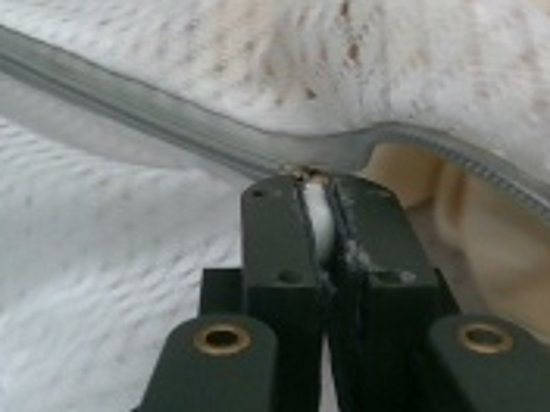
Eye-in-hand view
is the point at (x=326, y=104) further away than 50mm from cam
yes

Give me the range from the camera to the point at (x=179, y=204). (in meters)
0.154m

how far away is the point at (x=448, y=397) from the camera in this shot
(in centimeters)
6.6cm

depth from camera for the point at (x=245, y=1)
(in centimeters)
14.2cm

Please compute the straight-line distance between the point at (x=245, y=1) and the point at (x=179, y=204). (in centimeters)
4.7cm

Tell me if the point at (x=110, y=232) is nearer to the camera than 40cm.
yes

